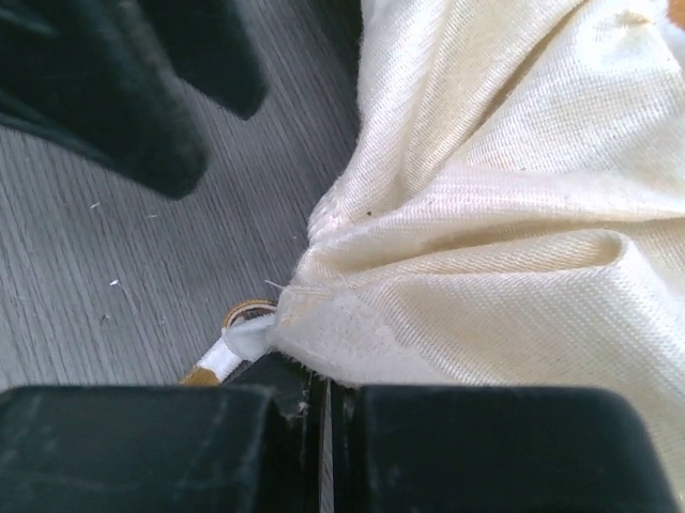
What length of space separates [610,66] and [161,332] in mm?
170

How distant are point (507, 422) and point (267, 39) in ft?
0.84

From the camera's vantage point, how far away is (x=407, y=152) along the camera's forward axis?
0.352 ft

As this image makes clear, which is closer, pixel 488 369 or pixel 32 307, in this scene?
pixel 488 369

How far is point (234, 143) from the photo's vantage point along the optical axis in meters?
0.22

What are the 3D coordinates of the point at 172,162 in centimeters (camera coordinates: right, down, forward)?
(-3.6, -2.0, 9.7)

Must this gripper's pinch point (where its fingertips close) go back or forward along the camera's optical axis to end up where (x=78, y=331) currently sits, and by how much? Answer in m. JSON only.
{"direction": "forward", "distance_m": 0.026}

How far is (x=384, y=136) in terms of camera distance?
0.344 feet

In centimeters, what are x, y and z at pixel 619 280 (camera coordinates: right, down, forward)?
(4.0, 0.3, 6.7)

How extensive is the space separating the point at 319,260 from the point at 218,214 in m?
0.12

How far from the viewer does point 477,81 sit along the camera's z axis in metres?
0.10

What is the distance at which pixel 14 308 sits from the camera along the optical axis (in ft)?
0.56

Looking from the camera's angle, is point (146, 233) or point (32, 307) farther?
point (146, 233)

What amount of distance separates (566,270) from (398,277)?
0.093 ft

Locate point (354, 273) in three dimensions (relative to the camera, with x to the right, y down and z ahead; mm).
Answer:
(2, 3, 96)

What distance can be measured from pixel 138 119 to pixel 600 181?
88 millimetres

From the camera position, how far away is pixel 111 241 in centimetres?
18.9

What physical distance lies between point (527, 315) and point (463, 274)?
14 mm

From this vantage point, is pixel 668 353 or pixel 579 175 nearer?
pixel 668 353

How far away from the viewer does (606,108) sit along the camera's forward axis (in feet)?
0.29

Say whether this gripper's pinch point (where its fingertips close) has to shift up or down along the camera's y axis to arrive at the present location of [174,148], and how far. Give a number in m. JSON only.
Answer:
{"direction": "up", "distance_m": 0.040}

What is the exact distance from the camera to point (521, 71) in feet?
0.33

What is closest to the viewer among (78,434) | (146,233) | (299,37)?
(78,434)

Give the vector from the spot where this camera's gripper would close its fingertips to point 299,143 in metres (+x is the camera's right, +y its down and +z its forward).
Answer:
(-0.017, -0.074, 0.083)

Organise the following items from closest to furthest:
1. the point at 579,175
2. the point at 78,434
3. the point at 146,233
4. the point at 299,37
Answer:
the point at 78,434, the point at 579,175, the point at 146,233, the point at 299,37

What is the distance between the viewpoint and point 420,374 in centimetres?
7.8

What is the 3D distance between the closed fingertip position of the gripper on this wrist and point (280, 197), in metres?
0.09
